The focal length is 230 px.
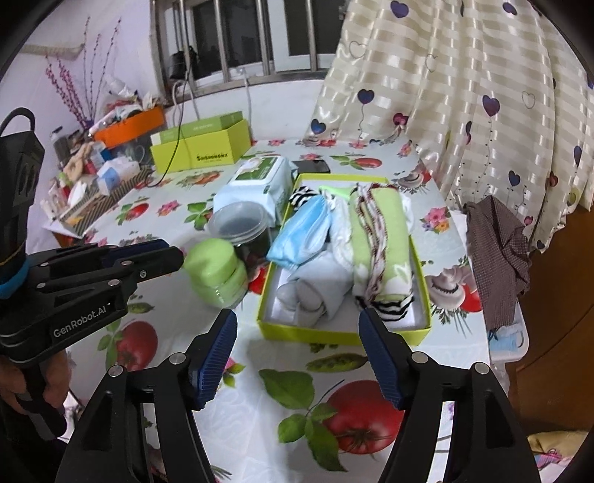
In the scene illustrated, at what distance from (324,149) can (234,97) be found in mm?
341

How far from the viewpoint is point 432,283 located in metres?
0.232

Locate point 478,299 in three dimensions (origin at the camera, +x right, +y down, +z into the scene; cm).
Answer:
(20.2, 5.2, 19.0)

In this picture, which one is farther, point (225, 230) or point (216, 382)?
point (225, 230)

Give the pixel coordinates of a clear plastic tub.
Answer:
[241, 229]

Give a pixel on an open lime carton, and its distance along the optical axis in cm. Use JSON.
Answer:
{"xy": [202, 143], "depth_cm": 50.5}

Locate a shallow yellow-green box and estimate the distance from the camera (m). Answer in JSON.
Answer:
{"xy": [345, 336], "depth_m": 0.177}

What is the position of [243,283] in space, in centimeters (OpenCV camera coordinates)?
(-5.5, 3.2, 23.4)

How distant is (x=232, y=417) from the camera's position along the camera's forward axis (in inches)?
5.89

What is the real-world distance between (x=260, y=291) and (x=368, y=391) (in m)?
0.152

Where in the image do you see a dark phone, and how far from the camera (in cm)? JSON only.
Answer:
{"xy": [312, 166], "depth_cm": 46.6}

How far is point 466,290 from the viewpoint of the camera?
0.208m

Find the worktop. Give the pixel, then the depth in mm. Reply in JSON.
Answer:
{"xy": [230, 375], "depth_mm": 179}

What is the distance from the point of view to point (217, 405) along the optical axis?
0.157 m

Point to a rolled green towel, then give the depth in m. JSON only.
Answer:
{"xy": [382, 237], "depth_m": 0.186}

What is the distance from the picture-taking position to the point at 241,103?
0.588 metres

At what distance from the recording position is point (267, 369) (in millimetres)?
183

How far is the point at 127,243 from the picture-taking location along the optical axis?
338 mm

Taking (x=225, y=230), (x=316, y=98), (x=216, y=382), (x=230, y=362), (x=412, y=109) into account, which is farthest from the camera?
(x=316, y=98)

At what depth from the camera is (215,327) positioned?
0.315 feet

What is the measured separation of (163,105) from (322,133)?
597mm

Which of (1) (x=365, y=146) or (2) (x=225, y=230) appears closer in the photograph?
(2) (x=225, y=230)

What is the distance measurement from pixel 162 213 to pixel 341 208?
1.171ft
